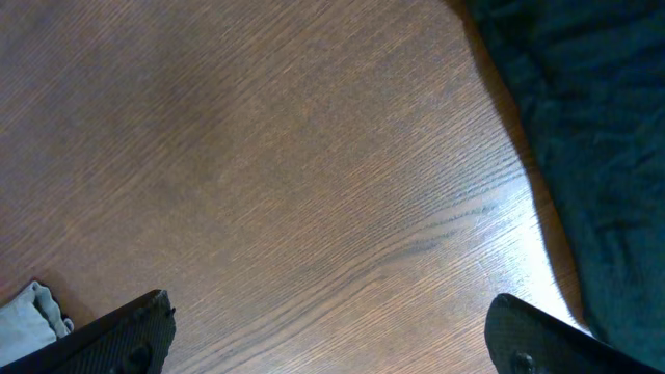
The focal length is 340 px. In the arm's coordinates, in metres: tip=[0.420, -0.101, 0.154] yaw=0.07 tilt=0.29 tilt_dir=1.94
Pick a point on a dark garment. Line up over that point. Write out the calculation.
Dark garment: at (576, 48)
Going straight down, the gripper lands at: (349, 198)
Gap right in the image ≈ 0.135 m
Gap up in the image ≈ 0.100 m
Image right, in the arm's axes = (cos(yaw), sin(yaw)) = (cos(0.07), sin(0.07)) = (0.998, 0.070)
Image up, in the arm's axes = (-sin(yaw), cos(yaw)) = (-0.070, 0.998)
Move = gap right × image right + gap up × image up = 0.135 × (0.998, 0.070) + 0.100 × (-0.070, 0.998) = (0.128, 0.109) m
New position = tip + move = (0.420, -0.101) + (0.128, 0.109) = (0.548, 0.008) m
Length of the move = √(0.128² + 0.109²) = 0.168 m
Lined up to begin with (within 0.02 m)? 0.168 ≥ 0.02, so no
